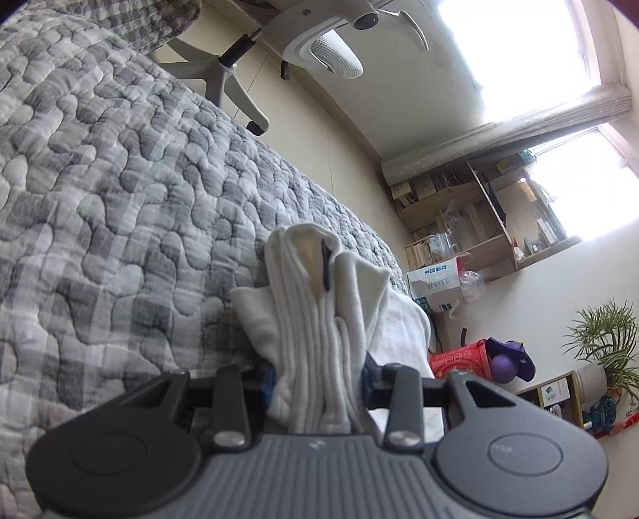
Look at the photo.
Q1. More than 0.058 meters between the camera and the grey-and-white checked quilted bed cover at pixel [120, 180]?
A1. yes

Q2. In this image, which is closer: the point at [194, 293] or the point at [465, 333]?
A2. point at [194, 293]

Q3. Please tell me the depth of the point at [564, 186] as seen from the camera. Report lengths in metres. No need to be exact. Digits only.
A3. 1.74

